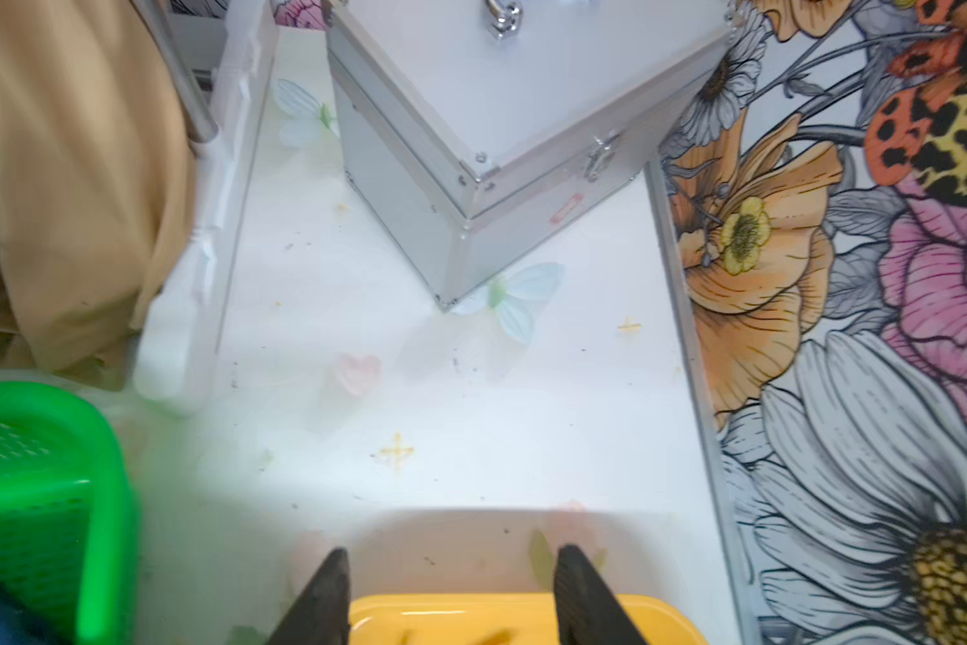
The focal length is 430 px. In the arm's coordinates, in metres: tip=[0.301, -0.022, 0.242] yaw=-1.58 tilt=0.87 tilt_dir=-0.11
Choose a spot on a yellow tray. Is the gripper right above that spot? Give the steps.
Yellow tray: pixel (441, 626)
Where the gripper would land: (415, 527)
Offset right in the picture ≈ 0.021 m
Offset up in the picture ≈ -0.057 m
Picture right, in the arm's axes = (cos(yaw), sin(yaw)) = (cos(-1.58), sin(-1.58)) = (-0.009, -1.000)
Picture up, in the arm's axes = (-sin(yaw), cos(yaw)) = (1.000, -0.009)
Move = offset right * picture right + offset up * picture up = 0.021 * (-0.009, -1.000) + (-0.057) * (1.000, -0.009) = (-0.057, -0.020) m
New position = tip + move = (0.301, -0.022) + (-0.057, -0.020) = (0.244, -0.042) m
Length of the move = sqrt((-0.057)^2 + (-0.020)^2) = 0.060 m
Lined up (within 0.02 m)? 0.060 >= 0.02, so no
